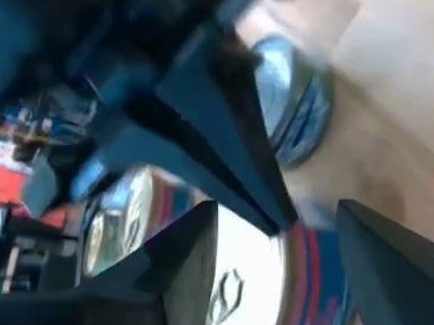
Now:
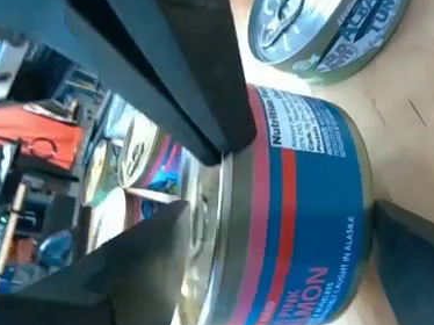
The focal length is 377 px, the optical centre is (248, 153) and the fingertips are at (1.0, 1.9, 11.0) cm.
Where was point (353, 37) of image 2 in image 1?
[291, 145]
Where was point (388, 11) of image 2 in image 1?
[314, 124]
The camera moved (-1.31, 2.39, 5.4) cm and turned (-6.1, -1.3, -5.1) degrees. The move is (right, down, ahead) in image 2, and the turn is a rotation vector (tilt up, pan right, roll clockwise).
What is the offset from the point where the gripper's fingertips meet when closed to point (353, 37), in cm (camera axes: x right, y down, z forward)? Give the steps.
Match in image 1: (291, 145)
Lens distortion: small
With the camera's turn undone = (291, 145) rotated by (6.1, 1.3, 5.1) degrees = (302, 109)
Disparity in y = 109 − 37 = 72 px
Pixels from centre = 109 − 153 = -44 px
Depth = (focal length × move down − pixels from centre × move ahead) / disparity = (377 × 2.39 − (-44) × 5.4) / 72 = (901.03 − (-237.6)) / 72 = 1138.63 / 72 = 15.8 cm
Right of the camera = (x − centre x) × depth / focal length = (353 − 248) × 15.8 / 377 = 4.4 cm
Down from the camera = (y − centre y) × depth / focal length = (37 − 153) × 15.8 / 377 = -4.9 cm
Offset = (right, down, depth) − fingertips = (4.4, -4.9, 15.8) − (1.0, 1.9, 11.0) = (3.4, -6.8, 4.8) cm
If I closed now, would that point be between the fingertips? no
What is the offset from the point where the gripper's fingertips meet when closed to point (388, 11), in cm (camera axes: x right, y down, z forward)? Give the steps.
Match in image 1: (314, 124)
Lens distortion: small
With the camera's turn undone = (314, 124) rotated by (6.1, 1.3, 5.1) degrees = (328, 89)
Disparity in y = 89 − 11 = 78 px
Pixels from centre = 89 − 153 = -64 px
Depth = (focal length × move down − pixels from centre × move ahead) / disparity = (377 × 2.39 − (-64) × 5.4) / 78 = (901.03 − (-345.6)) / 78 = 1246.63 / 78 = 16.0 cm
Right of the camera = (x − centre x) × depth / focal length = (388 − 248) × 16.0 / 377 = 5.9 cm
Down from the camera = (y − centre y) × depth / focal length = (11 − 153) × 16.0 / 377 = -6.0 cm
Offset = (right, down, depth) − fingertips = (5.9, -6.0, 16.0) − (1.0, 1.9, 11.0) = (4.9, -7.9, 5.0) cm
If I closed now, would that point be between the fingertips? no
